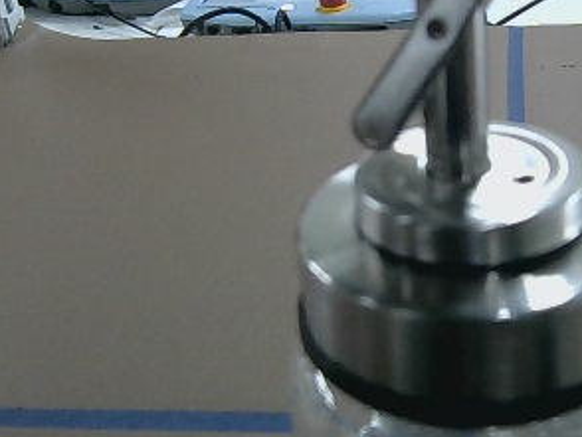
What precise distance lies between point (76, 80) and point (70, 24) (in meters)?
0.458

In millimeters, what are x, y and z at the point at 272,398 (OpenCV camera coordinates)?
(-7, 67, 347)

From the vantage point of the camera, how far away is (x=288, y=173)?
1.633 ft

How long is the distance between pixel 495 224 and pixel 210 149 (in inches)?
16.86

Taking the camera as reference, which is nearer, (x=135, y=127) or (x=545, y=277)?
(x=545, y=277)

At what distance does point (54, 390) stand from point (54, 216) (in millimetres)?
141

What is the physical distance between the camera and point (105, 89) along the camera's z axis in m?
0.627

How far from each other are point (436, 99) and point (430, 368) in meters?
0.035

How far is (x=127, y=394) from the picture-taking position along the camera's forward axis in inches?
14.17

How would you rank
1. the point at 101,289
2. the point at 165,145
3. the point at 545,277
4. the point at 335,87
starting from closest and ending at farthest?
the point at 545,277 < the point at 101,289 < the point at 165,145 < the point at 335,87

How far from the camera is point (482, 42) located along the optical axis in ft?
0.373

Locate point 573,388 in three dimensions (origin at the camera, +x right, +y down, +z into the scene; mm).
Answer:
(36, 22, 114)

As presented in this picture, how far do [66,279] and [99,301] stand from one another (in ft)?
0.093

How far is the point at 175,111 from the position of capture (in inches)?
23.05

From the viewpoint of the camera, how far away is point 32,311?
417 millimetres

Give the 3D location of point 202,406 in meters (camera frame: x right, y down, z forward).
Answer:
(-0.032, 0.070, 0.348)

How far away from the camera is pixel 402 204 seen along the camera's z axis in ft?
0.389

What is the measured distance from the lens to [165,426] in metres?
0.342

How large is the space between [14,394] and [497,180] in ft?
0.956

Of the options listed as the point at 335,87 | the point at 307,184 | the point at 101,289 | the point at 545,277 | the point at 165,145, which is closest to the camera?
the point at 545,277

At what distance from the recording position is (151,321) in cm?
39.9

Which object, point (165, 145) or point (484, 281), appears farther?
point (165, 145)

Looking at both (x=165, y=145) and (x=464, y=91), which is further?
(x=165, y=145)
